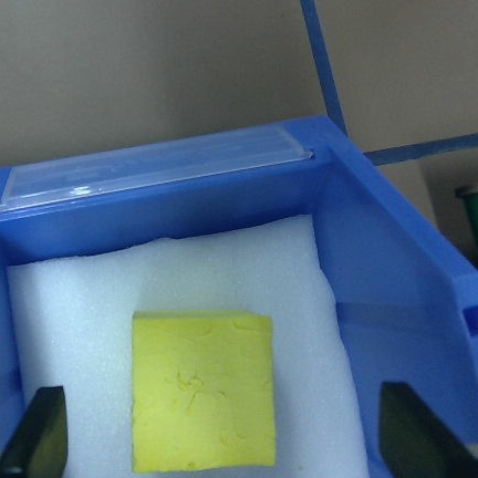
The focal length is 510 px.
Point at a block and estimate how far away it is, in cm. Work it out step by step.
Position in the image: (204, 388)
Edges: (131, 392), (272, 389)
Apparent size = √((272 - 131)² + (392 - 389)²) = 141 px
Physical size ≈ 5.8 cm
Depth = focal length × physical size / apparent size = 510 × 5.8 / 141 = 21.0 cm
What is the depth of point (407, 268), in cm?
20.4
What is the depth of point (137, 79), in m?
0.327
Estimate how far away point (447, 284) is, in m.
0.181
